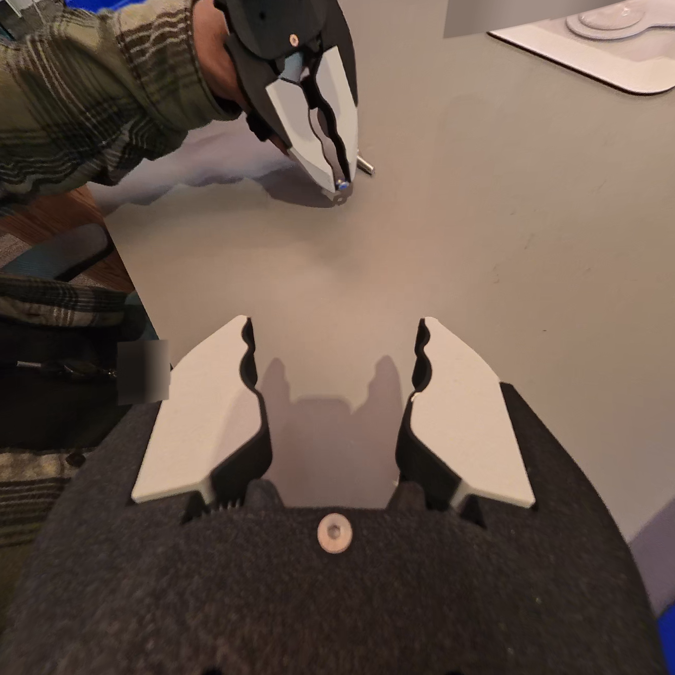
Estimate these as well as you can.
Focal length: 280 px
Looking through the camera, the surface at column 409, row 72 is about 0.351 meters away.
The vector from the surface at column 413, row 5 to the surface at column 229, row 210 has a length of 0.407 meters.
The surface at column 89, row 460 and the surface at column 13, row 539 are 0.225 meters apart.
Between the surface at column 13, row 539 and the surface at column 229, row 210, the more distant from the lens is the surface at column 229, row 210.
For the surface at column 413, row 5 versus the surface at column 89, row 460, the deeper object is the surface at column 413, row 5.
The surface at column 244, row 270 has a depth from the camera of 0.285 meters.
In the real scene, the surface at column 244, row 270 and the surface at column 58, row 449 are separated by 0.212 meters, point to point.
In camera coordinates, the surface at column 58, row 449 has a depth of 0.227 meters.
